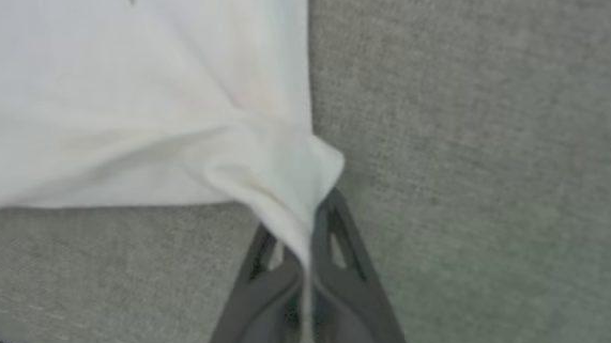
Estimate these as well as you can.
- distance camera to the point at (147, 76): 0.12 meters.
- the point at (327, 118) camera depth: 0.11 meters.
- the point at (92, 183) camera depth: 0.12 meters.
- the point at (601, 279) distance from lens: 0.10 meters.
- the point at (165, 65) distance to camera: 0.12 meters.
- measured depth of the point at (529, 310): 0.11 meters.
